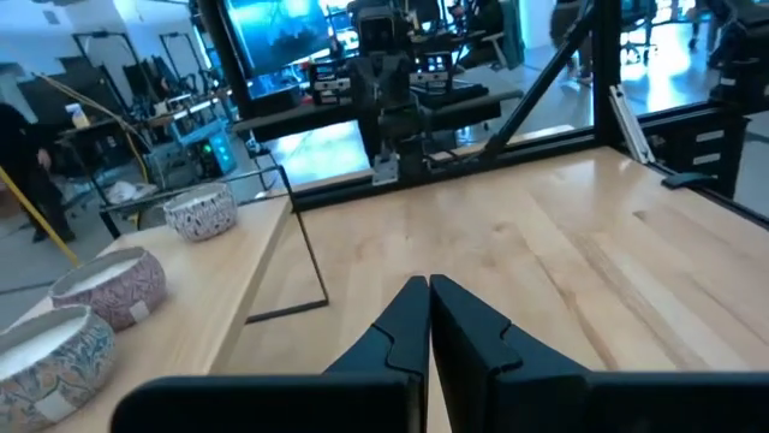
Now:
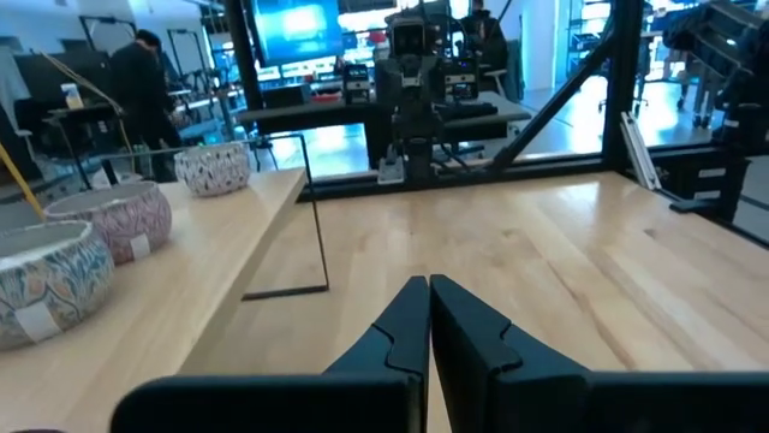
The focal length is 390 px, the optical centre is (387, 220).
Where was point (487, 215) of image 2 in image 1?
[479, 210]
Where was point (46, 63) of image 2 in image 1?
[48, 86]
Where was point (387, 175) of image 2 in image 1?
[381, 174]
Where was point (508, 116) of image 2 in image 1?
[500, 95]
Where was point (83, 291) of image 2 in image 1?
[90, 373]
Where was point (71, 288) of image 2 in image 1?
[79, 373]
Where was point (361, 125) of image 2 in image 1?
[354, 122]
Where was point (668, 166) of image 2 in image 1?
[664, 134]
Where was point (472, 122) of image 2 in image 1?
[464, 106]
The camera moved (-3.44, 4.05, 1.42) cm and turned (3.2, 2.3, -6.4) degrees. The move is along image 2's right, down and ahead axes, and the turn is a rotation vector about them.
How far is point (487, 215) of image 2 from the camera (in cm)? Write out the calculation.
In image 1: (479, 210)
Lens distortion: small
Without the rotation = (479, 210) rotated by (-3.2, -2.3, 6.4) degrees = (462, 241)
Parallax in y = 241 - 215 = 26 px
Pixels from centre = 241 - 220 = 21 px
Depth = (focal length * move down - pixels from centre * move ahead) / parallax = (390 * 4.05 - 21 * 1.42) / 26 = (1579.5 - 29.82) / 26 = 1549.68 / 26 = 59.6 cm
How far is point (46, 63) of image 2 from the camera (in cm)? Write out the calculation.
In image 1: (48, 86)
Lens distortion: small
Without the rotation = (48, 86) rotated by (-3.2, -2.3, 6.4) degrees = (43, 68)
Parallax in y = 68 - 63 = 5 px, too small to triangulate
Depth by eye: about 377.5 cm
